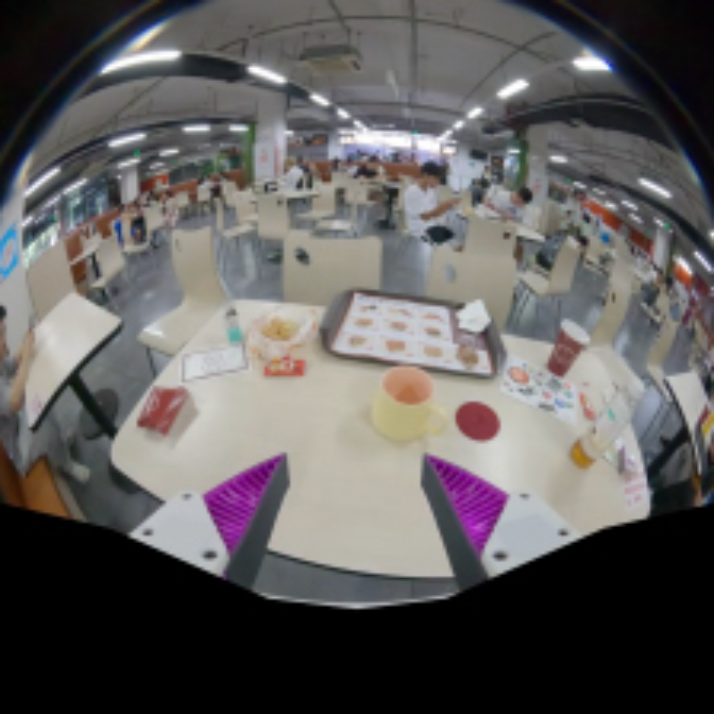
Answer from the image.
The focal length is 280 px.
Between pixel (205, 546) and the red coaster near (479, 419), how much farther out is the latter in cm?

Approximately 41.3 centimetres

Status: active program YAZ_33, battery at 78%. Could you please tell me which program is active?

YAZ_33

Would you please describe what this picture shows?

A two-fingered gripper with purple pads is over a light-coloured table holding a mug, a tray, a paper cup and other items, in a large dining hall with many chairs and some people.

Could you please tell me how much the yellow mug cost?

I'm sorry, but the photo doesn't show what the mug cost, so I can't tell.

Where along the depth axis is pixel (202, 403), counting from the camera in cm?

Approximately 47.5 centimetres

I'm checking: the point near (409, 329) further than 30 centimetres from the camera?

Yes

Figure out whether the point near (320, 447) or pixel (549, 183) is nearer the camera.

The point near (320, 447)

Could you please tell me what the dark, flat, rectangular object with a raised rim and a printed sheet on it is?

A serving tray

